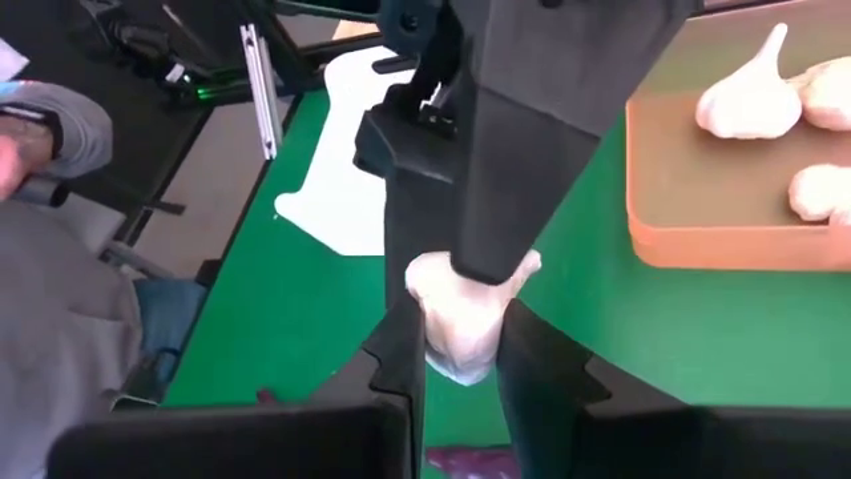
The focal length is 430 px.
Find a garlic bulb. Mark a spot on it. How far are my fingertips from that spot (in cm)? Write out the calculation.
Where the fingertips would meet: at (469, 314), depth: about 10.9 cm
Garlic bulb: at (749, 105), depth: about 30.3 cm
Forward = object depth - fingertip depth = 30.3 - 10.9 = 19.4 cm
Right of the fingertips: about 21.8 cm
Down from the fingertips: about -11.4 cm
Distance = sqrt(forward^2 + right^2 + down^2) = sqrt(19.4^2 + 21.8^2 + (-11.4)^2) = 31.3 cm
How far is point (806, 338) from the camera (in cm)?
25.6
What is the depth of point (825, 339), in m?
0.25
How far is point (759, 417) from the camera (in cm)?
3.6
